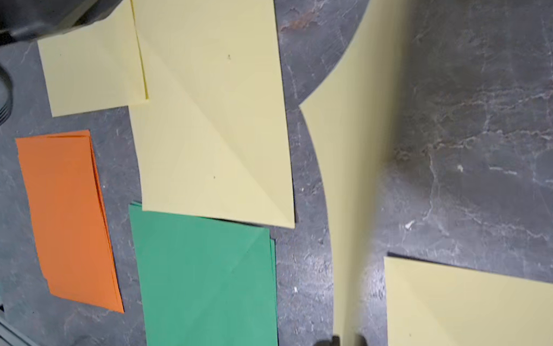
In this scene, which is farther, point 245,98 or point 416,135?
point 245,98

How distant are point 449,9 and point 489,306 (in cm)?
16.3

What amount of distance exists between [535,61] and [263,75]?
0.178 metres

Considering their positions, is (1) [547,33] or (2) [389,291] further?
(2) [389,291]

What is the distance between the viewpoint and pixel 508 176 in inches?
7.25

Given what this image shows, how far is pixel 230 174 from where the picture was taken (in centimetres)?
31.7

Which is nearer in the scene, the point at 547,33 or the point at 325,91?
the point at 547,33

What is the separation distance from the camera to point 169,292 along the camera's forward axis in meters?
0.404

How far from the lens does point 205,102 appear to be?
319 millimetres

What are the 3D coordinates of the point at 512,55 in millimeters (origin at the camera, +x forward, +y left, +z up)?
(172, -123, 58)

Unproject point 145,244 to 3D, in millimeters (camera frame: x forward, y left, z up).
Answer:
(415, 134, -70)

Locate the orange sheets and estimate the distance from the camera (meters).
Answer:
[68,221], 0.510 meters

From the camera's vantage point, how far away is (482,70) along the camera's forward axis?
0.599 ft

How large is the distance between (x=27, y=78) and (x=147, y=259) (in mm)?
277

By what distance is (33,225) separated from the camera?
58.1cm

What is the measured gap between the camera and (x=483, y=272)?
0.202 meters

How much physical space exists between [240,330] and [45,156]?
345 millimetres

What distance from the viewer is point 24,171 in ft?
1.861
